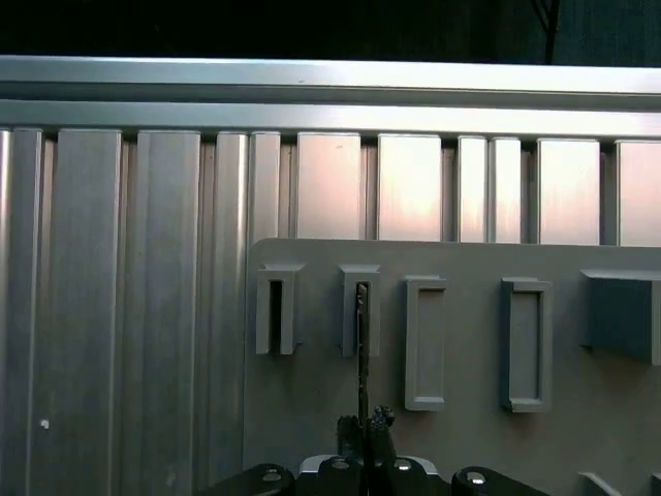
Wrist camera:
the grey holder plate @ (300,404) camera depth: 19.3 centimetres
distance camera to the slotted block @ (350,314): 17.6 centimetres
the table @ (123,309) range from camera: 19.9 centimetres
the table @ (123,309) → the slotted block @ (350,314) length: 11.2 centimetres
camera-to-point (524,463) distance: 19.3 centimetres
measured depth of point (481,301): 19.3 centimetres
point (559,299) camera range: 19.4 centimetres
